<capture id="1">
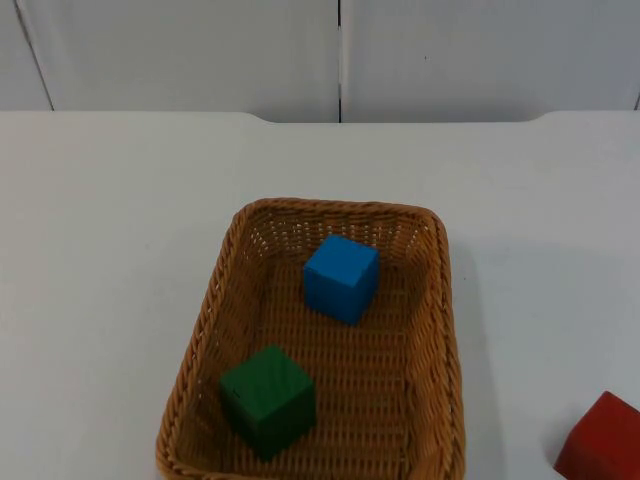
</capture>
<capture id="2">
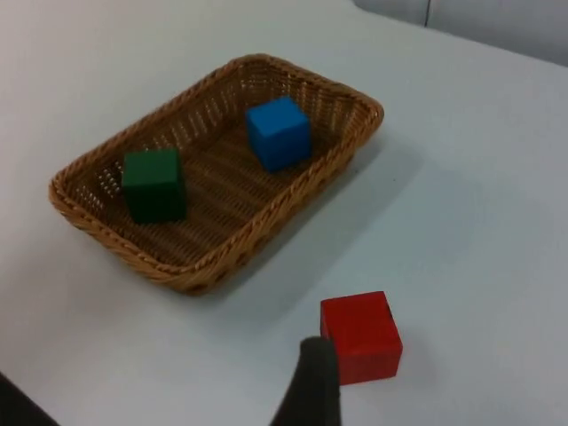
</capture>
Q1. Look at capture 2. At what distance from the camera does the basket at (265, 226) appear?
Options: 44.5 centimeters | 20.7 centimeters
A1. 44.5 centimeters

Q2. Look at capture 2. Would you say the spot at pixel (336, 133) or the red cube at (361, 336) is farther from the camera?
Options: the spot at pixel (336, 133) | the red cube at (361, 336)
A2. the spot at pixel (336, 133)

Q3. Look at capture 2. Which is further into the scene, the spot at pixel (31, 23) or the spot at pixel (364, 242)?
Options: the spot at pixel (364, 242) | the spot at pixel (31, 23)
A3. the spot at pixel (31, 23)

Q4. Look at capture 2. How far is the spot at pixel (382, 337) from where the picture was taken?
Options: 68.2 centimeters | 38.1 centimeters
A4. 38.1 centimeters

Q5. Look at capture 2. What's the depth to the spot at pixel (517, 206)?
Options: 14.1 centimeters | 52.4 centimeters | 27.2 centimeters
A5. 52.4 centimeters

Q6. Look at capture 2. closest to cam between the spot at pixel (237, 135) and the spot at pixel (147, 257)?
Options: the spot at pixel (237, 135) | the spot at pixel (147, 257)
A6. the spot at pixel (147, 257)

